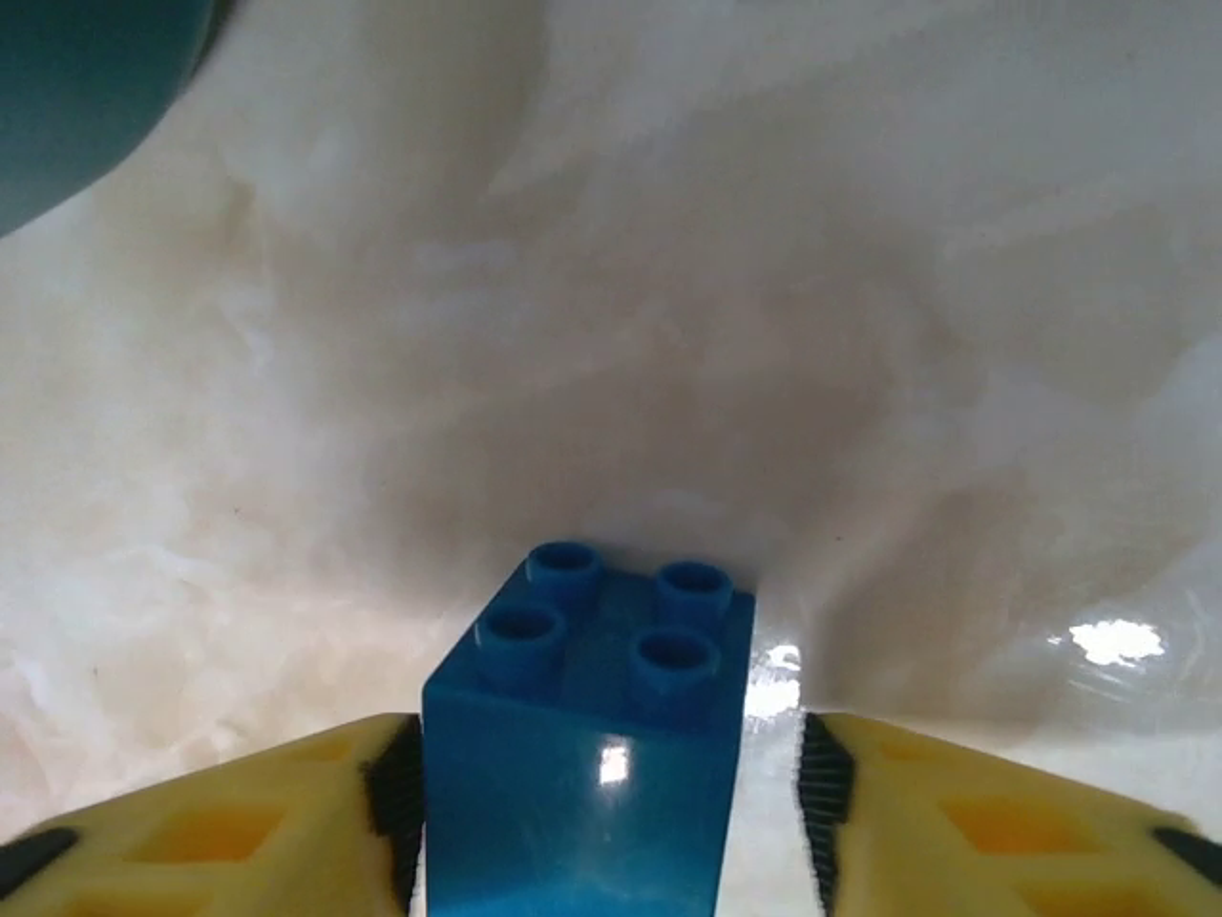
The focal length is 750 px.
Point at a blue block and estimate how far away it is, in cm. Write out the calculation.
Pixel: (583, 711)
Opposite edges: (424, 729), (739, 729)
Size in pixels = 739 - 424 = 315 px
Real size ~ 3.2 cm
Depth = focal length * real size / size in pixels = 750 * 3.2 / 315 = 7.6 cm
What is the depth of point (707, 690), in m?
0.07
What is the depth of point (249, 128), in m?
0.09
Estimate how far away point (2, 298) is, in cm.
11.1
